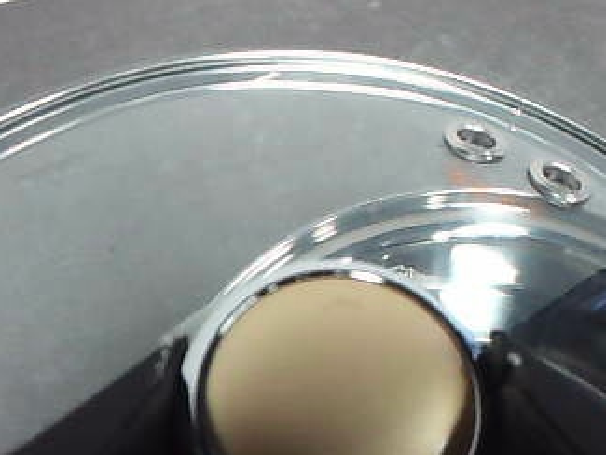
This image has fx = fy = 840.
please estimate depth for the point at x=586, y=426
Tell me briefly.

99 mm, roughly.

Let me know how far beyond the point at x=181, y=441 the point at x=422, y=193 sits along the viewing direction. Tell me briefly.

Roughly 71 mm.

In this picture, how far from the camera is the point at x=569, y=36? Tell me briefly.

Approximately 656 mm.

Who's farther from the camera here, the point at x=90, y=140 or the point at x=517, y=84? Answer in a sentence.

The point at x=517, y=84 is the more distant one.

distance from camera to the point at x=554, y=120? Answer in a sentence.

I'd estimate 200 mm.

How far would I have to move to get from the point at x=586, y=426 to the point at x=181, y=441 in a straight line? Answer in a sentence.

My estimate is 52 mm.

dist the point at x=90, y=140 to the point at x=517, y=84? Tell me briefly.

Somewhere around 485 mm.

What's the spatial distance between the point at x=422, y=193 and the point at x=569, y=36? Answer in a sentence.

It comes to 525 mm.

